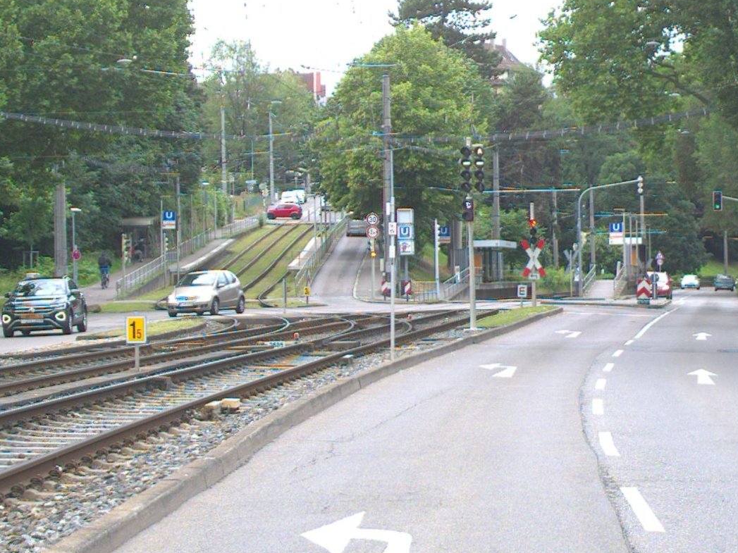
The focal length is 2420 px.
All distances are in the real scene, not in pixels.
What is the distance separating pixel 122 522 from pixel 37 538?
0.55 meters

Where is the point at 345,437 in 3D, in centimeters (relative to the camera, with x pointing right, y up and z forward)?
(-21, -144, 2162)

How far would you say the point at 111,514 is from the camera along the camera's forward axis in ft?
46.6

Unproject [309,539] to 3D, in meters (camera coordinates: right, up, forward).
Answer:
(-0.34, -1.47, 13.62)

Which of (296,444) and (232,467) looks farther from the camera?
(296,444)

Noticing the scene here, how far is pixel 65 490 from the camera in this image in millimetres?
16957

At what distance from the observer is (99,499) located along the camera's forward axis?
1544 cm

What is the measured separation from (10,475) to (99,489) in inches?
93.1

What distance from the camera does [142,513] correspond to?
13865mm

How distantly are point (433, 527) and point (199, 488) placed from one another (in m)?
2.10

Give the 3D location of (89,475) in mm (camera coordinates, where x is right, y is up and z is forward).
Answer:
(-2067, -1464, 17932)

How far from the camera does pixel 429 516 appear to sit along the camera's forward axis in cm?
1484

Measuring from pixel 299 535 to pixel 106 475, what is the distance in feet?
14.7

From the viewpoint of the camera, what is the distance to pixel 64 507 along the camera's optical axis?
50.0 ft

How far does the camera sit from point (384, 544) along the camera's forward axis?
13256mm

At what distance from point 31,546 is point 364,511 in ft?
9.48

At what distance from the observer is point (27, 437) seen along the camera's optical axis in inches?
885

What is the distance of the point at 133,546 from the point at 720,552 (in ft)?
10.5

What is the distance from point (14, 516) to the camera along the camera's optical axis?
49.5 feet
